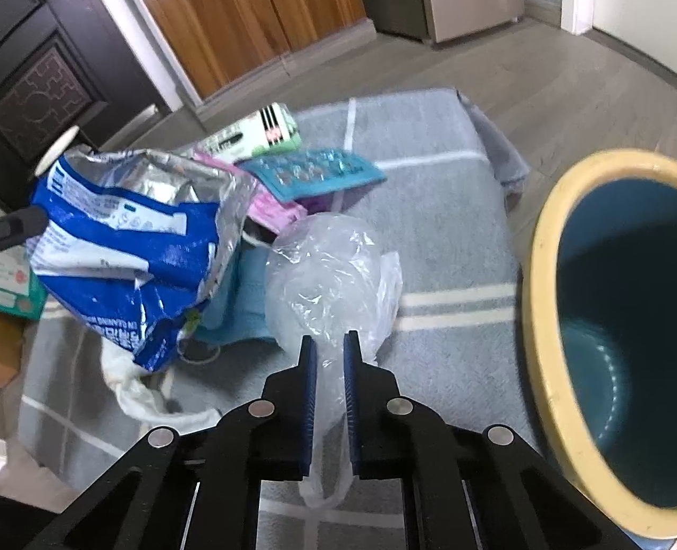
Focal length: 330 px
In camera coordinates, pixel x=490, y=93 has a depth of 619 mm.
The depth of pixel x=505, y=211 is 205 mm.
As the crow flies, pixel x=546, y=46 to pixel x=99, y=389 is 1312 mm.
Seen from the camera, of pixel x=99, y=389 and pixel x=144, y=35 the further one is pixel x=144, y=35.
